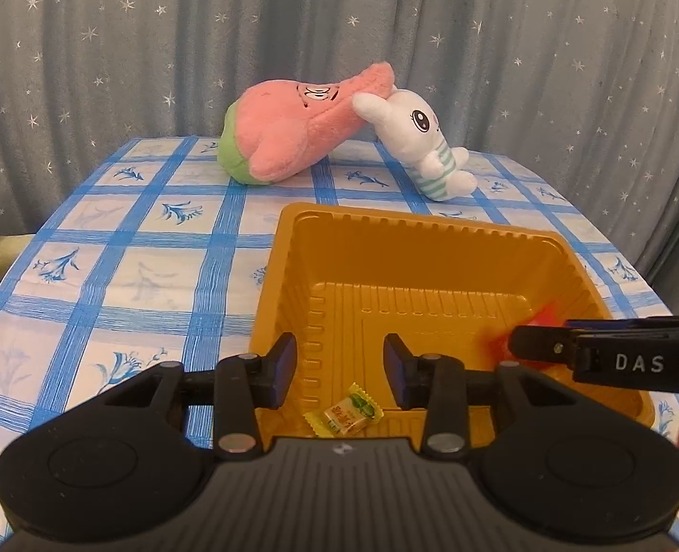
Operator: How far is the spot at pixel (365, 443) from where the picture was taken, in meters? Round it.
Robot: About 0.06 meters
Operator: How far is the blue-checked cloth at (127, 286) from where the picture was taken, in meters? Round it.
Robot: About 0.28 meters
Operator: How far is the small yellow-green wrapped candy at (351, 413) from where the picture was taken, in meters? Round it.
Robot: About 0.22 meters
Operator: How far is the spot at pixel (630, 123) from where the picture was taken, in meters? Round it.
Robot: About 0.71 meters
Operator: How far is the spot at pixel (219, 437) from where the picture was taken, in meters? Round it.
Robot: About 0.06 meters
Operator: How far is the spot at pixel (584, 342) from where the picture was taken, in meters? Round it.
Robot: About 0.14 meters
